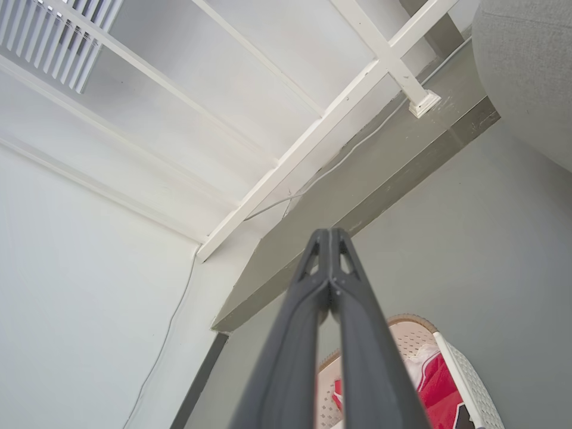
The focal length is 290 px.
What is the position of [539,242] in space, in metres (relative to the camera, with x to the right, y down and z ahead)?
(0.411, 0.045, 0.423)

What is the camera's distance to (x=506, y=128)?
58.1cm

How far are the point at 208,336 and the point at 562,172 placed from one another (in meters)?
1.12

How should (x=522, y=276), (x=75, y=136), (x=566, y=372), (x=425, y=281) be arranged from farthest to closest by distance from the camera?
(x=75, y=136) > (x=425, y=281) > (x=522, y=276) > (x=566, y=372)

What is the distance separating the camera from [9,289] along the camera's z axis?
83.0cm

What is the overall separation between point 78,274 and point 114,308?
14.5cm

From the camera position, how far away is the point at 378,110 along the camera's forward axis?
94.6 centimetres

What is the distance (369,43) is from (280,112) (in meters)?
0.40

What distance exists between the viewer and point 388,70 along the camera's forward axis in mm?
679

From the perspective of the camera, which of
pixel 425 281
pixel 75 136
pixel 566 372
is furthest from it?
pixel 75 136

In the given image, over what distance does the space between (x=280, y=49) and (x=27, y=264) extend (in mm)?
934

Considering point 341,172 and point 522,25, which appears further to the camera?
point 341,172

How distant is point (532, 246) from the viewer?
1.406 feet

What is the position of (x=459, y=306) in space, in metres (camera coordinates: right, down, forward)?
(0.305, 0.163, 0.481)

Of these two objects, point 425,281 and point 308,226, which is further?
point 308,226

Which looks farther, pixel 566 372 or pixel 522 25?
pixel 566 372

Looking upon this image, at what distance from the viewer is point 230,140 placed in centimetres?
102.9

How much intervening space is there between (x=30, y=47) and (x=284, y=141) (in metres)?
0.71

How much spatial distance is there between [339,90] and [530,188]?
64.3 cm

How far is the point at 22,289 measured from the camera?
0.84m

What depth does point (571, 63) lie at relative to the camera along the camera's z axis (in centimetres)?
22.1

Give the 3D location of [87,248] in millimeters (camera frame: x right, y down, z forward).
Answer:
(-580, 101, 911)

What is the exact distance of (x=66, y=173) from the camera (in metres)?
0.86
